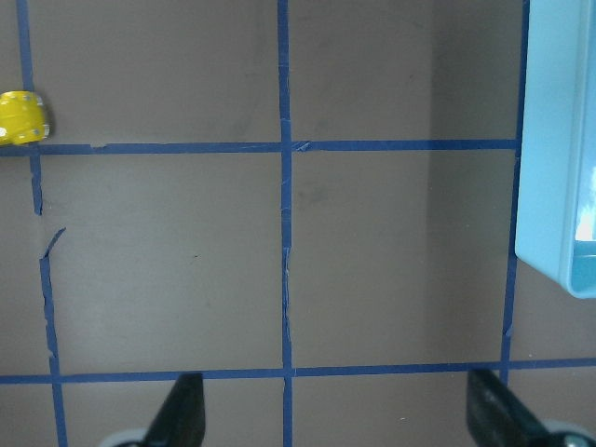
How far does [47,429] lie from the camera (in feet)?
1.525

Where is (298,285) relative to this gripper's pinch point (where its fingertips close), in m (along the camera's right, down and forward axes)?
(-0.016, 0.008, 0.291)

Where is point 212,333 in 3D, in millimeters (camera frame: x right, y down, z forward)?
(-96, 120, 455)

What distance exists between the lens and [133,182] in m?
0.428

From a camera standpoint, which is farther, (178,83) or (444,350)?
(444,350)

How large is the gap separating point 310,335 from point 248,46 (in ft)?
0.985

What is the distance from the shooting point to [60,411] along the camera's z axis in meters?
0.462

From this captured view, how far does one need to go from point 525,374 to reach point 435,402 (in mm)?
105

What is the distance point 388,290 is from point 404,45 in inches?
9.73

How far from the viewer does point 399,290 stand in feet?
1.496

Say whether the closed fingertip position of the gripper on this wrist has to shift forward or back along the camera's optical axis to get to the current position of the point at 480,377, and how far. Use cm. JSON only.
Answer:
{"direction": "back", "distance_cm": 2.2}

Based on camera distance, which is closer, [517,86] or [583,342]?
[517,86]

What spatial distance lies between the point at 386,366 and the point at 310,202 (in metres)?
0.199

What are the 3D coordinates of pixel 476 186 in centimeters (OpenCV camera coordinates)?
(17.8, -3.5, 44.3)

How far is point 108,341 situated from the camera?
452 millimetres

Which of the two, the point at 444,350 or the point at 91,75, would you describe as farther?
the point at 444,350

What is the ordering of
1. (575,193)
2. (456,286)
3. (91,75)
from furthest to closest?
(456,286)
(91,75)
(575,193)

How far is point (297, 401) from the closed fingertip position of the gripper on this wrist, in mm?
342

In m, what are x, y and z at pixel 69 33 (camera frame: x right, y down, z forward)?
(-0.221, -0.176, 0.404)

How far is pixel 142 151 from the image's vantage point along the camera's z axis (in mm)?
423

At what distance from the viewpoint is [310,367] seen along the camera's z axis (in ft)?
1.527

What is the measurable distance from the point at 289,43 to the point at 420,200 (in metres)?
0.203

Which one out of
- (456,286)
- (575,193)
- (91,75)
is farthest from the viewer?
(456,286)

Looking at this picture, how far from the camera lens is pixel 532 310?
0.466m

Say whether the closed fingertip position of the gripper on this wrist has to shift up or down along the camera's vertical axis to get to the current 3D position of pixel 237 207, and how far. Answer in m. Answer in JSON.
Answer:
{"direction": "up", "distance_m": 0.074}

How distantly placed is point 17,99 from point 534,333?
57.6cm

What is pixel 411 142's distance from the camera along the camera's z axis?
433mm
